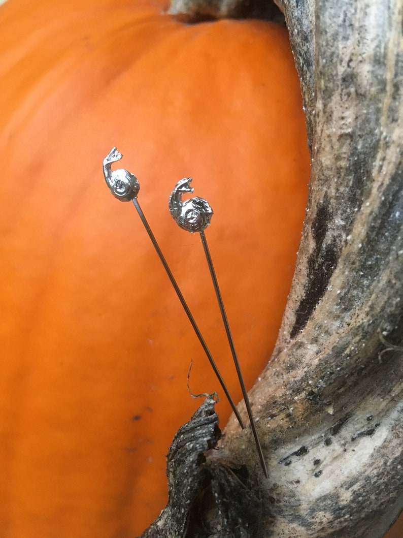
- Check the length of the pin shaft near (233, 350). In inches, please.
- 1.5 in.
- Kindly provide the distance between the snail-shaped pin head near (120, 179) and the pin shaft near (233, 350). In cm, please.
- 3.1 cm.
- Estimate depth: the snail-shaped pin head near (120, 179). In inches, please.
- 4.5 in.
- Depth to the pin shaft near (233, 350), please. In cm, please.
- 12.0 cm.
